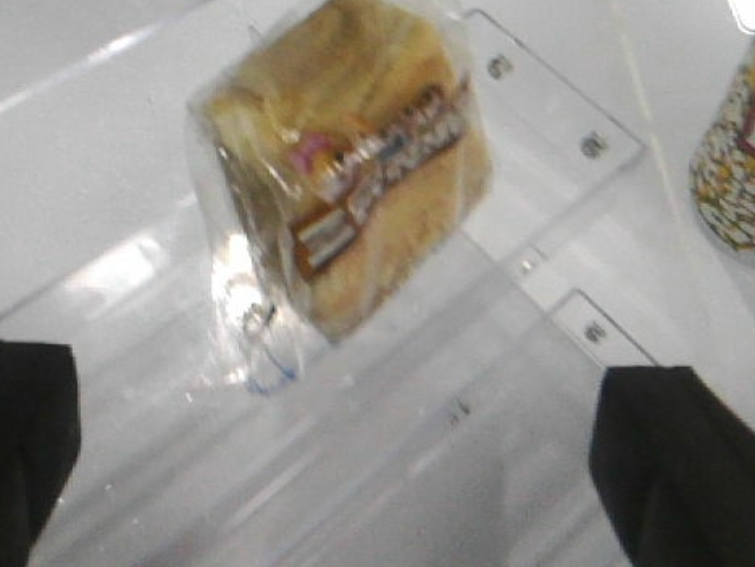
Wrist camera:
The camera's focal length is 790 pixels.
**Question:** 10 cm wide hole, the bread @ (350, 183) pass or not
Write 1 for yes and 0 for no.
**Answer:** 1

